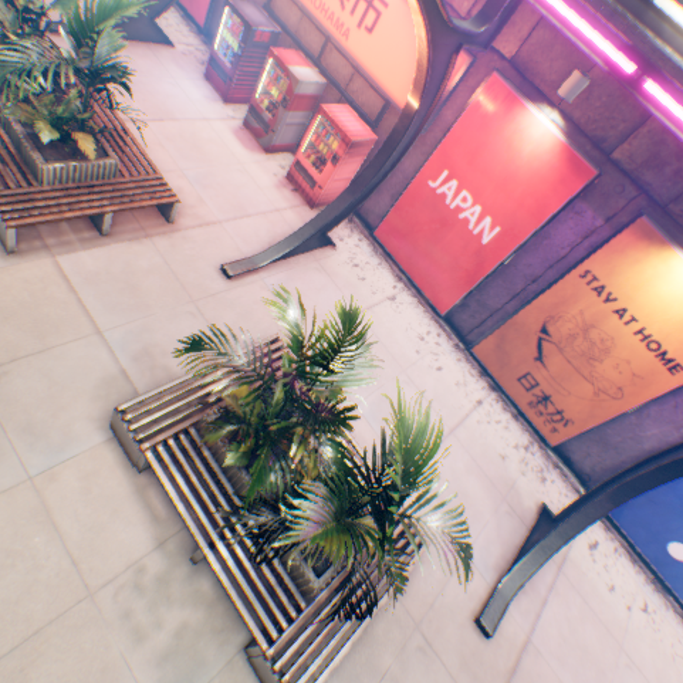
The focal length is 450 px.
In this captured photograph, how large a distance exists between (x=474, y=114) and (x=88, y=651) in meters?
9.57

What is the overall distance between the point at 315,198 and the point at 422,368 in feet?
15.2

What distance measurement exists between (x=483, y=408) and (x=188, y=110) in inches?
379

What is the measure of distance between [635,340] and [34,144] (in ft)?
34.1

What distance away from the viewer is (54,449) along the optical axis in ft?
19.1

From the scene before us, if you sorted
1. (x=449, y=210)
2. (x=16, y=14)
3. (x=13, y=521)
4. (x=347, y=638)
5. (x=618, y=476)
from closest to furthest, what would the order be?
(x=13, y=521) → (x=347, y=638) → (x=16, y=14) → (x=618, y=476) → (x=449, y=210)

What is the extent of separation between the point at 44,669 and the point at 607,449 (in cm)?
931

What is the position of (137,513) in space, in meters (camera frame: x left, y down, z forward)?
(2.50, 2.07, 5.88)

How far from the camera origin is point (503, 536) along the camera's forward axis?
27.2 feet

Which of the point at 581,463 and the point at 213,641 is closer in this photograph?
the point at 213,641

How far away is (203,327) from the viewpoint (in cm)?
765

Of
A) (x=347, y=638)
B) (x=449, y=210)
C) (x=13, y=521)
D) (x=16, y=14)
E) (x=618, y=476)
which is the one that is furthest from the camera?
(x=449, y=210)

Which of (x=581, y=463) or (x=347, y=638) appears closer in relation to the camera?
(x=347, y=638)

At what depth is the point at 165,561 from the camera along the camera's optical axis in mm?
5772

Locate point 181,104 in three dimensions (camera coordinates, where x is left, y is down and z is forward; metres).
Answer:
(3.79, -5.66, 10.43)

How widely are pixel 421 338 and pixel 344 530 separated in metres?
6.27

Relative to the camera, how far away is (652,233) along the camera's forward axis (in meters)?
7.05

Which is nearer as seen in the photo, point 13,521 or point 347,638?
point 13,521

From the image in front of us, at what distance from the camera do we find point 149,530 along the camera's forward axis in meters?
5.86

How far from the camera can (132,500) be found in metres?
5.93

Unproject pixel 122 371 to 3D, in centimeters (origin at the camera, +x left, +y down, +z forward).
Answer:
(312, 38, 667)

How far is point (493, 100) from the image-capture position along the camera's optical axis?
309 inches

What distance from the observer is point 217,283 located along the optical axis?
825cm
